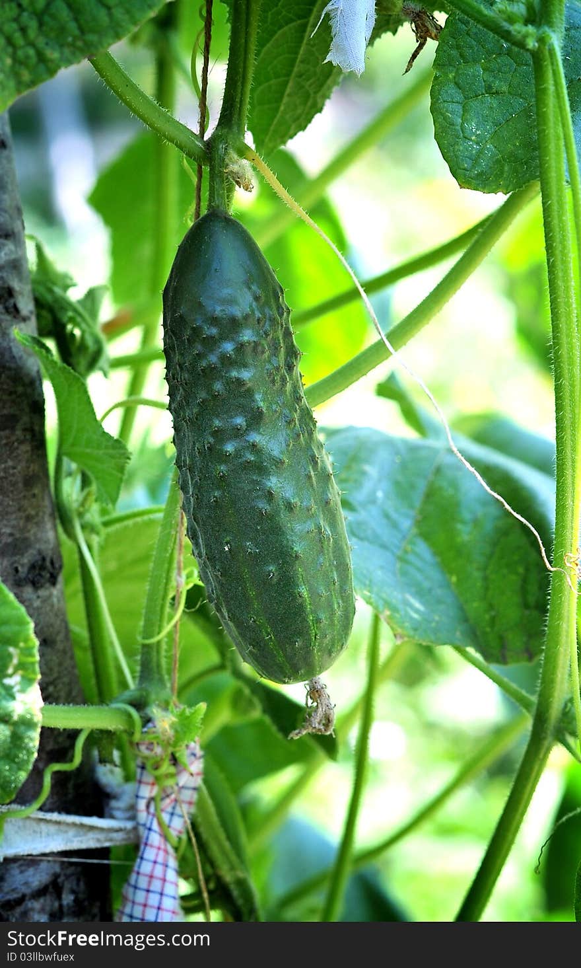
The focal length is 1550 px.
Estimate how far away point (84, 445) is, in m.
0.44
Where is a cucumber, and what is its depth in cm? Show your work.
Location: (252, 458)
Edges: (202, 218), (299, 678)
Span in pixels = sqrt((299 - 202)^2 + (678 - 218)^2) = 470 px
True span ≈ 11.2 cm
Distance = focal length * true span / span in pixels = 1550 * 11.2 / 470 = 36.9 cm
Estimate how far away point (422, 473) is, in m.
0.51
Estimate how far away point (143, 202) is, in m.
0.72
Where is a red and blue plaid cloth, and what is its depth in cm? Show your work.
Location: (155, 847)
Edges: (143, 920), (189, 744)
Span in pixels = sqrt((189 - 143)^2 + (920 - 744)^2) = 182 px
True span ≈ 5.0 cm
Distance = focal length * true span / span in pixels = 1550 * 5.0 / 182 = 42.6 cm
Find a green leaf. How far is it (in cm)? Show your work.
Location: (445, 541)
Edges: (343, 431), (541, 647)
Span in pixels = sqrt((541 - 343)^2 + (647 - 431)^2) = 293 px
True span ≈ 9.1 cm
Distance = focal length * true span / span in pixels = 1550 * 9.1 / 293 = 48.1 cm
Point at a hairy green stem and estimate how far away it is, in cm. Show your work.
Location: (566, 474)
Edges: (478, 915), (559, 0)
Span in pixels = sqrt((559 - 478)^2 + (915 - 0)^2) = 919 px
True span ≈ 22.6 cm
Distance = focal length * true span / span in pixels = 1550 * 22.6 / 919 = 38.1 cm
